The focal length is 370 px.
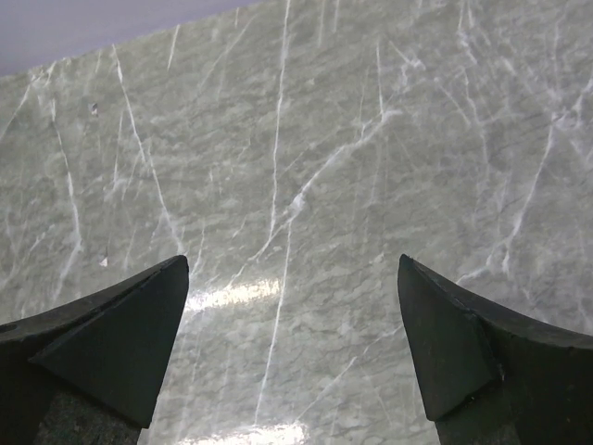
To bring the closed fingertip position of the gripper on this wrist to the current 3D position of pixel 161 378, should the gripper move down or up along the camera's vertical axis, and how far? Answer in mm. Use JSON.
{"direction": "down", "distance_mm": 36}

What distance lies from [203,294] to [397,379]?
0.703 feet

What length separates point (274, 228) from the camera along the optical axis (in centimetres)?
39.4

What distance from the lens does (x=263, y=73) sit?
1.427 feet

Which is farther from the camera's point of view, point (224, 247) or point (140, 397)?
point (224, 247)

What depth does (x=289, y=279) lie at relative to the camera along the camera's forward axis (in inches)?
14.97

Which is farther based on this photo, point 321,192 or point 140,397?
point 321,192

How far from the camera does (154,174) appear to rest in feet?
1.404

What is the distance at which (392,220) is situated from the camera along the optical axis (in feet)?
1.240

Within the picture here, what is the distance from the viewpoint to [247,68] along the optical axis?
0.440 m

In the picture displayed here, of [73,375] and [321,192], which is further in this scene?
[321,192]

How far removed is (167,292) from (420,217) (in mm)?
299

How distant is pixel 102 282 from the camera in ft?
1.342

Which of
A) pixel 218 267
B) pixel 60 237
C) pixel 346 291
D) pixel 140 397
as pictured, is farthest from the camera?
pixel 60 237

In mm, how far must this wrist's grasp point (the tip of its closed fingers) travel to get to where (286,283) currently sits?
236

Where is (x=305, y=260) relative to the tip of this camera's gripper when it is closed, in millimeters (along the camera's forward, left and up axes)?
(233, -7, -23)

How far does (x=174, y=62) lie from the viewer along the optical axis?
457 mm

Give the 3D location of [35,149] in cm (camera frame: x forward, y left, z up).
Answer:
(46.0, 34.2, 9.1)

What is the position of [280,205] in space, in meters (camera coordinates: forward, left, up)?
(0.398, 0.026, 0.017)

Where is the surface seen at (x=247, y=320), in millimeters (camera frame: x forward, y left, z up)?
(378, 58, -103)

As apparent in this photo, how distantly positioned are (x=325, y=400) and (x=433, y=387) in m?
0.273

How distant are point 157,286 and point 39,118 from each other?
1.584 feet

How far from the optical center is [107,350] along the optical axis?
0.090 meters

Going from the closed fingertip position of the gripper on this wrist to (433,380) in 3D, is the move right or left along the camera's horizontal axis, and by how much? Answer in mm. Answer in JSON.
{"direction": "right", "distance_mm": 44}

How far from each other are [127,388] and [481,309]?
97mm

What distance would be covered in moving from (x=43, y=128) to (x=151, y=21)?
0.642 ft

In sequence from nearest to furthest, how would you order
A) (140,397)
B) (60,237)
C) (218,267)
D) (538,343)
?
(538,343) → (140,397) → (218,267) → (60,237)
